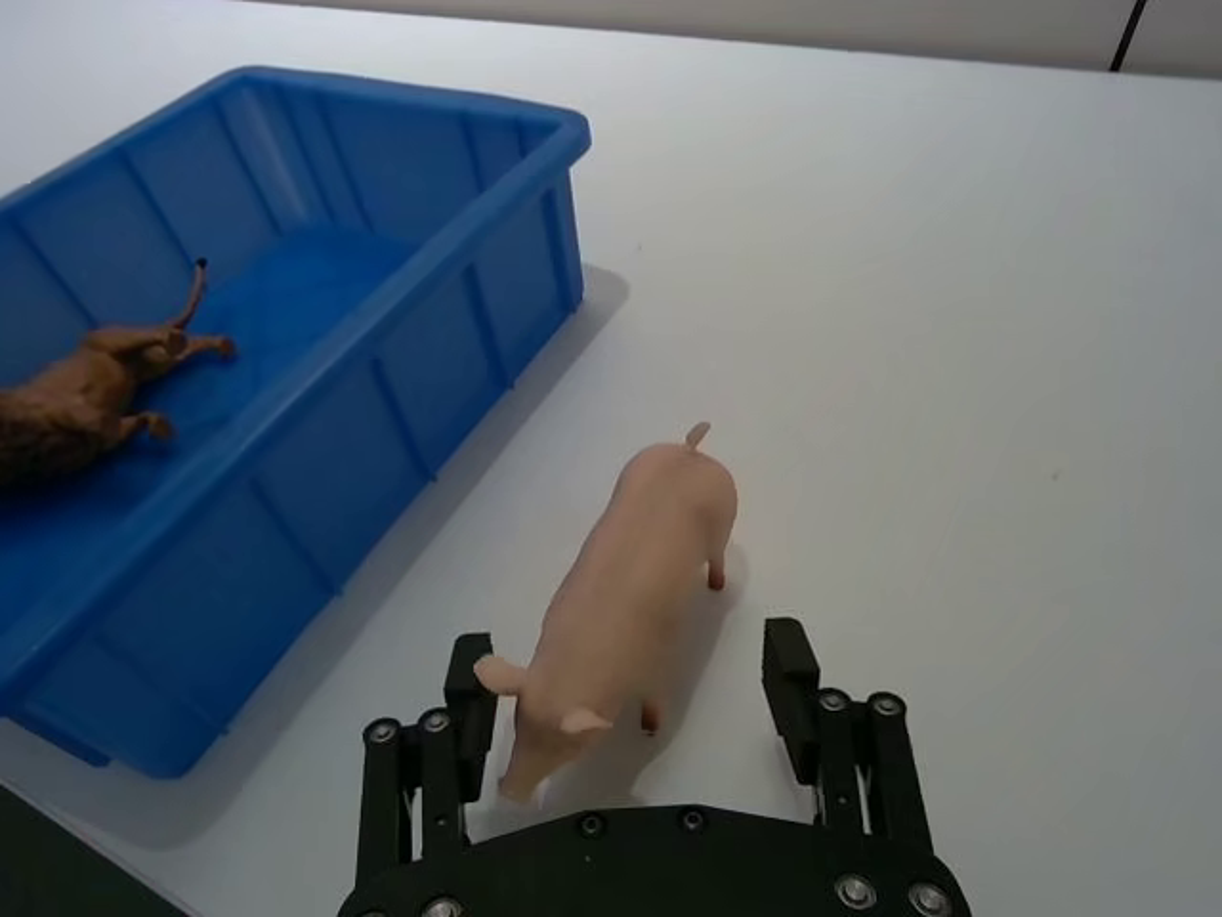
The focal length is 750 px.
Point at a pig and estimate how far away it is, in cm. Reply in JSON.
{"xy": [640, 566], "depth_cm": 16.5}
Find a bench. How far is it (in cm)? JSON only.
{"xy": [955, 287], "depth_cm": 28.9}
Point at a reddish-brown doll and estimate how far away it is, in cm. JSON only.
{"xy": [79, 392], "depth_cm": 25.6}
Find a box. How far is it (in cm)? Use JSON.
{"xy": [442, 375], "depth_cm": 23.6}
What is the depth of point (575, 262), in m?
0.288
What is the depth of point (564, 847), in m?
0.107
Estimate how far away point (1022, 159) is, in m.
0.339
